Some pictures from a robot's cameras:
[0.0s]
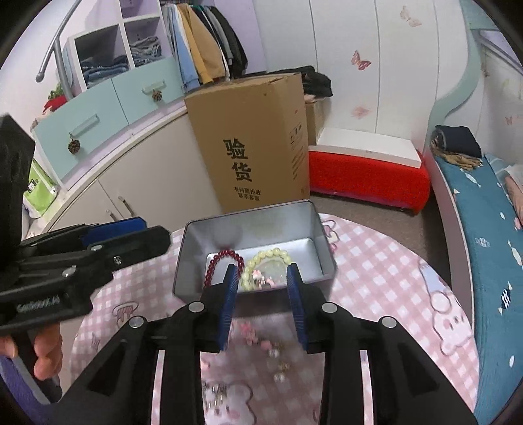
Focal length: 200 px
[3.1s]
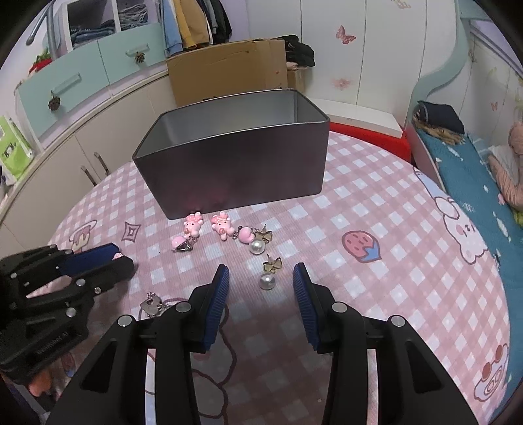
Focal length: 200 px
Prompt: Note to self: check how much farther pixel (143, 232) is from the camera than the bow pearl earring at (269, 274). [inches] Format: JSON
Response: {"result_in": 1.5}

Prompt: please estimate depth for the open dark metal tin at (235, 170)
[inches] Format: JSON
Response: {"result_in": 5.5}

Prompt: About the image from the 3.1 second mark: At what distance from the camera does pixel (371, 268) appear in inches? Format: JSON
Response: {"result_in": 4.9}

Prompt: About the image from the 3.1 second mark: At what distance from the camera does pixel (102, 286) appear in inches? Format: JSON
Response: {"result_in": 3.9}

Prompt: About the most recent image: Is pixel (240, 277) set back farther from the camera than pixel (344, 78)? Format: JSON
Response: {"result": false}

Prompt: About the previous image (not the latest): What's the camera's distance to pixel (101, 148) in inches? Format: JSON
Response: {"result_in": 22.5}

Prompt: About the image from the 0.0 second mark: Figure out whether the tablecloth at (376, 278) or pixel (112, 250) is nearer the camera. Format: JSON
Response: {"result": "pixel (112, 250)"}

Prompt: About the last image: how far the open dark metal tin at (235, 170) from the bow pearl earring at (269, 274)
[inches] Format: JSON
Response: {"result_in": 3.0}

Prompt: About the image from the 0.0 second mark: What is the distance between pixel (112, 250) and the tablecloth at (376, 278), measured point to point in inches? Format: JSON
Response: {"result_in": 9.7}

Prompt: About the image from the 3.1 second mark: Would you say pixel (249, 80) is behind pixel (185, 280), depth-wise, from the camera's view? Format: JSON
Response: {"result": true}

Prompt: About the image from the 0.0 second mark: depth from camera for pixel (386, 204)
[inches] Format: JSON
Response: {"result_in": 43.5}

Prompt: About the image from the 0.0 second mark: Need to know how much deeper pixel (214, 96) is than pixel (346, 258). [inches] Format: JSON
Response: {"result_in": 17.1}

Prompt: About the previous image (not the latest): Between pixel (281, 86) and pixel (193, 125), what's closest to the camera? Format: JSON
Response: {"result": "pixel (281, 86)"}

